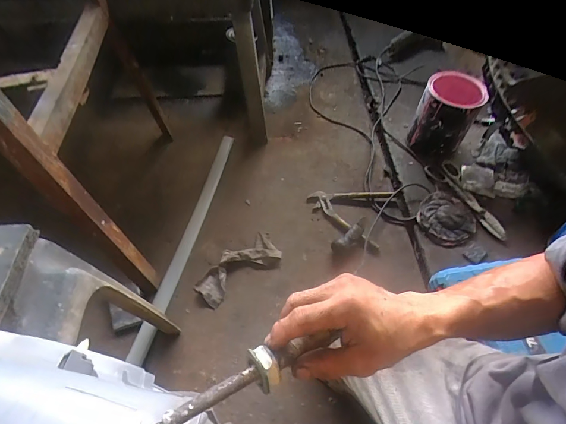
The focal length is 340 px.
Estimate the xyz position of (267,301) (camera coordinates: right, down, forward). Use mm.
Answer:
(-35, 210, 794)

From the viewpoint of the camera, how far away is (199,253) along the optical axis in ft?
2.880

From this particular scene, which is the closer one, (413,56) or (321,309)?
(321,309)

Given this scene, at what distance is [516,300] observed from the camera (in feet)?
1.096

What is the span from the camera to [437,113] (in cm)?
91.6

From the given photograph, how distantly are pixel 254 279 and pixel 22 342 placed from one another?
526 mm

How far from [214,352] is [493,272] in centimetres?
57.7

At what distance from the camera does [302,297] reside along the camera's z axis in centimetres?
29.7

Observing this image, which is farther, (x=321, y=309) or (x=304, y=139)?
(x=304, y=139)

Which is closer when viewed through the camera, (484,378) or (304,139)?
(484,378)

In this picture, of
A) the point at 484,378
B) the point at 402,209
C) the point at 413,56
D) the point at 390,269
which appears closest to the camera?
the point at 484,378

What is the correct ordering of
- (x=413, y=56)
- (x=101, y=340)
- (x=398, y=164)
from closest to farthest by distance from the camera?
(x=101, y=340) → (x=398, y=164) → (x=413, y=56)

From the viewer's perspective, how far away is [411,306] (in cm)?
29.8

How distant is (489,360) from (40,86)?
83.6cm

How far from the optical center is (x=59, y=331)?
15.05 inches

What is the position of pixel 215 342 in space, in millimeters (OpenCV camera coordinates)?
(-148, 288, 745)

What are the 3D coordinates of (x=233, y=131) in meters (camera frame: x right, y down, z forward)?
(-0.155, -0.255, 1.076)

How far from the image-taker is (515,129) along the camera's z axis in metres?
0.848

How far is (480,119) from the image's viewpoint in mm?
1060

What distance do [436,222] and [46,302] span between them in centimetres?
83.3

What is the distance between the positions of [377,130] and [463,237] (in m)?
0.432

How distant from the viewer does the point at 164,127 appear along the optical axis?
1.083 metres

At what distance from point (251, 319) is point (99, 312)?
0.328 meters
